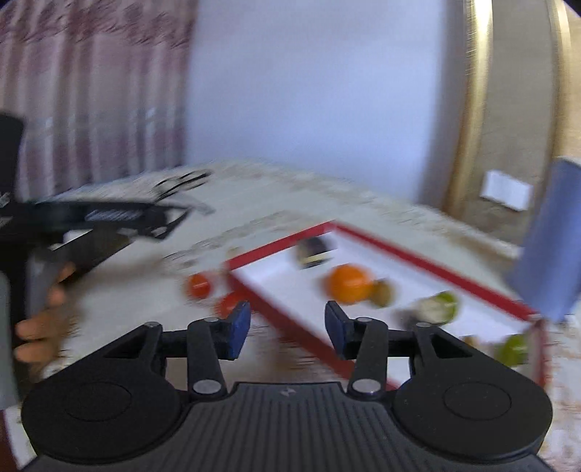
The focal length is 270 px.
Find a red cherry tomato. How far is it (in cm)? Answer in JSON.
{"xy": [198, 284], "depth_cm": 24.6}
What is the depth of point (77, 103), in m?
0.71
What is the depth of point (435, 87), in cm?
72.4
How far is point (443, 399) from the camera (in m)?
0.05
